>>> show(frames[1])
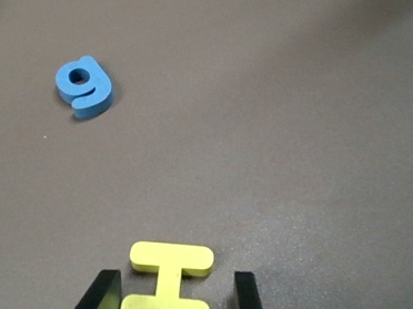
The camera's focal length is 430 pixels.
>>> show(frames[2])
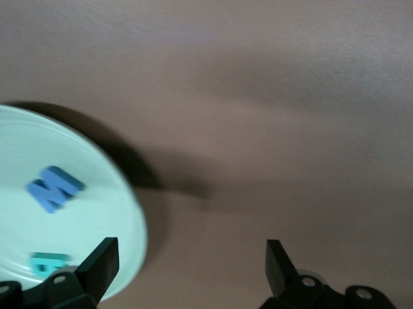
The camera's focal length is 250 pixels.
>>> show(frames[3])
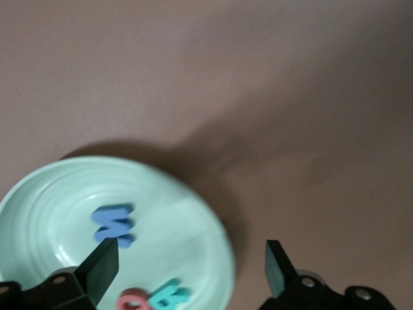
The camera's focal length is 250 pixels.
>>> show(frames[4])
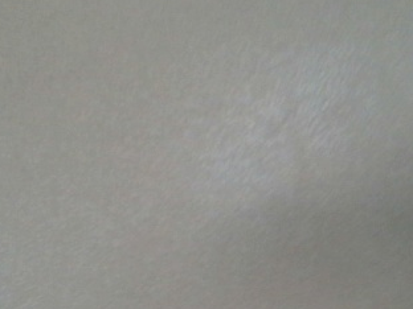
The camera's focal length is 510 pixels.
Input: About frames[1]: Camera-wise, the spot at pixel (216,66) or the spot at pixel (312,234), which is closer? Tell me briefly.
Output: The spot at pixel (312,234).
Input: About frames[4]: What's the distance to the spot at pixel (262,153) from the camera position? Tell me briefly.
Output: Maybe 15.3 centimeters.
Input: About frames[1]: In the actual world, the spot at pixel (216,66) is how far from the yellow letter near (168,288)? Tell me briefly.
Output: Approximately 12.2 centimeters.
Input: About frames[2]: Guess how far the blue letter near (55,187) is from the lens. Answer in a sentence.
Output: It's about 20.6 centimeters away.
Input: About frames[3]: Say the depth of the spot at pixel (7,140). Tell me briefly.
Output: Roughly 20.2 centimeters.
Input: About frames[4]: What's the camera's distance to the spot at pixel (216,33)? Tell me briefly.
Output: 16.1 centimeters, roughly.
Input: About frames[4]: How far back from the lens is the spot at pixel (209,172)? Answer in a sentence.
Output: It's about 15.1 centimeters away.
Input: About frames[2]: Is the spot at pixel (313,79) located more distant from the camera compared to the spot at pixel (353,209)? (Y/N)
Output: N
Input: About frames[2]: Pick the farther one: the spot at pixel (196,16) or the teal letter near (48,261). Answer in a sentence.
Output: The teal letter near (48,261) is more distant.
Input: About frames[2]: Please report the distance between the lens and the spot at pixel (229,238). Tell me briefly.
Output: Around 24.0 centimeters.
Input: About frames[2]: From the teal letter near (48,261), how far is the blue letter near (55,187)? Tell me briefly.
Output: Estimated: 8.8 centimeters.
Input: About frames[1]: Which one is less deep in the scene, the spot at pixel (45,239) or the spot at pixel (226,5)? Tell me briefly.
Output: Going with the spot at pixel (45,239).
